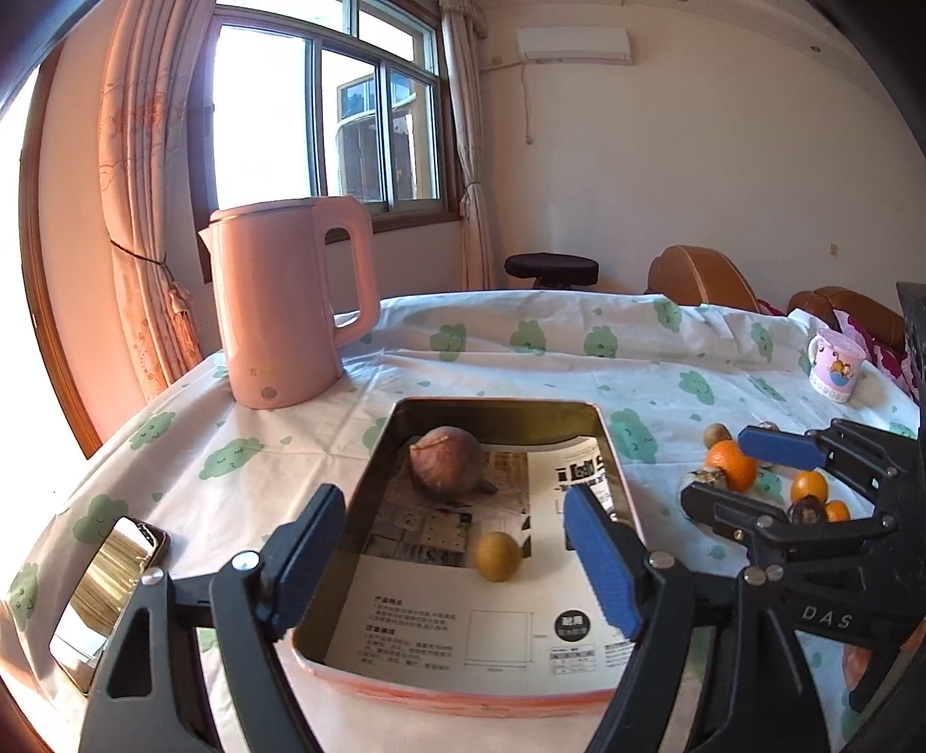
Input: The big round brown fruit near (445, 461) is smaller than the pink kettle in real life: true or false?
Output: true
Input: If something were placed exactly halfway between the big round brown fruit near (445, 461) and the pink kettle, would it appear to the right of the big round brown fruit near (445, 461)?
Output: no
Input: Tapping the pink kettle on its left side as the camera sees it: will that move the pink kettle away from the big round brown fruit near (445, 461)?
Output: no
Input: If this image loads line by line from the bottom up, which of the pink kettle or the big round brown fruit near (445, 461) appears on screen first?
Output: the big round brown fruit
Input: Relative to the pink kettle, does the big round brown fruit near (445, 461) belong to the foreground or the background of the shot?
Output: the foreground
